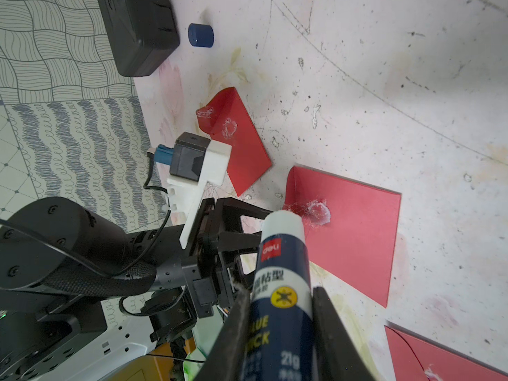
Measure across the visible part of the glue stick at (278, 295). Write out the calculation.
Actual size: about 2.3 cm
Opposite edges: (250, 295), (311, 295)
Size in pixels = 311 - 250 = 61 px
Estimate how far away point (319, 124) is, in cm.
22.1
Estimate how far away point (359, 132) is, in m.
0.19
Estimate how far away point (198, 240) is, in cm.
21.5
